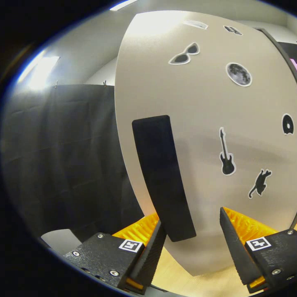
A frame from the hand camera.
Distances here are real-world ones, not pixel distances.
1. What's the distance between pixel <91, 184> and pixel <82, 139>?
37 centimeters
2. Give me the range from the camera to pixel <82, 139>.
93 centimeters
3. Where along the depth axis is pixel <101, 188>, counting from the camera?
95 centimeters
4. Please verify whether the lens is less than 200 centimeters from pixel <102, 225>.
yes
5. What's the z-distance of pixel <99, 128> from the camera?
103 centimeters
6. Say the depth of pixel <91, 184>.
91 centimeters
